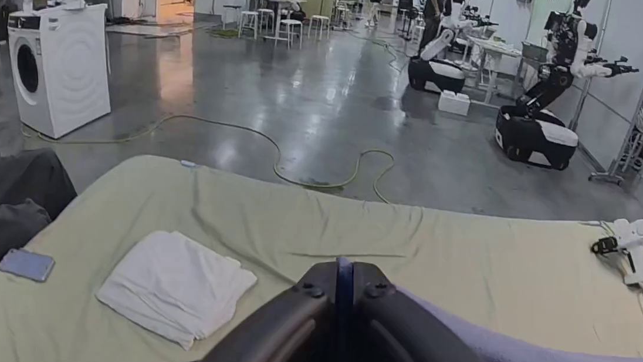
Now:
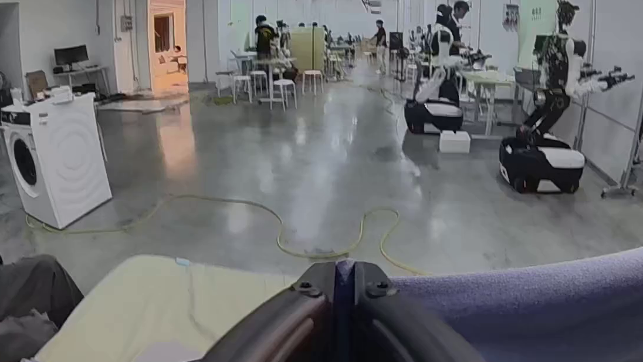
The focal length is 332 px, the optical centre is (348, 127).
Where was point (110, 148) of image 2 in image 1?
[112, 64]
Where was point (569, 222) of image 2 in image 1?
[555, 196]
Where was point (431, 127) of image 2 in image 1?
[432, 86]
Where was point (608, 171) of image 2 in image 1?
[598, 158]
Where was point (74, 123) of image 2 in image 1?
[83, 32]
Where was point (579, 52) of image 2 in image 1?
[590, 35]
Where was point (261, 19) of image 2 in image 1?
out of view
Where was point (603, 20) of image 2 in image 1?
[617, 15]
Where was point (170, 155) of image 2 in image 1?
[169, 79]
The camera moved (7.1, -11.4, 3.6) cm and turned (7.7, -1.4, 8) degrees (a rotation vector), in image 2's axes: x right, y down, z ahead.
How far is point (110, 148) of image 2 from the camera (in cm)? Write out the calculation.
In image 1: (112, 64)
Lens distortion: too large to triangulate
Estimated depth ~ 320.1 cm
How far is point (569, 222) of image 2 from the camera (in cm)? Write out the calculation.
In image 1: (555, 196)
Lens distortion: too large to triangulate
Estimated depth ~ 187.8 cm
